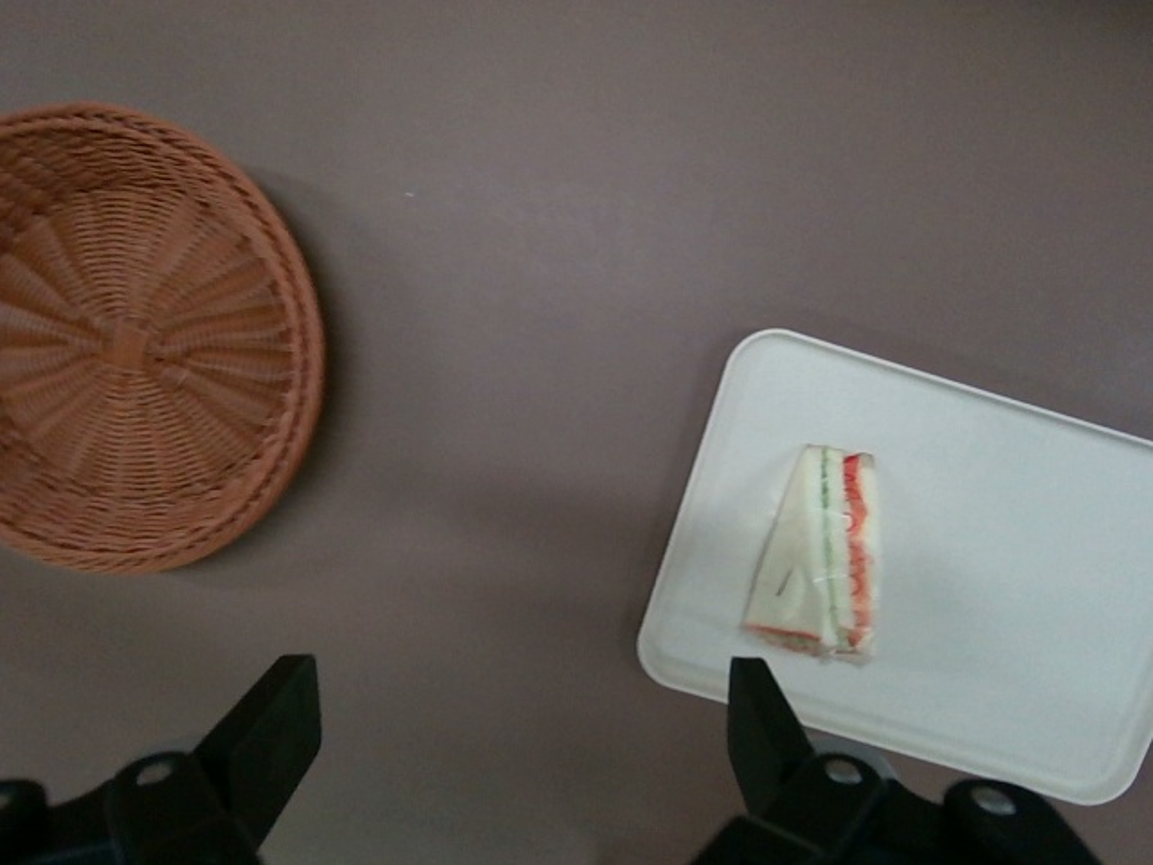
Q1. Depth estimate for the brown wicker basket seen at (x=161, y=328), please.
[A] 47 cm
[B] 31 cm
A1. A

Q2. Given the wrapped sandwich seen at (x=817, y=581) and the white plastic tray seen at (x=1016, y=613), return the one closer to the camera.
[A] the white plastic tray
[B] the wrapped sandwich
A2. B

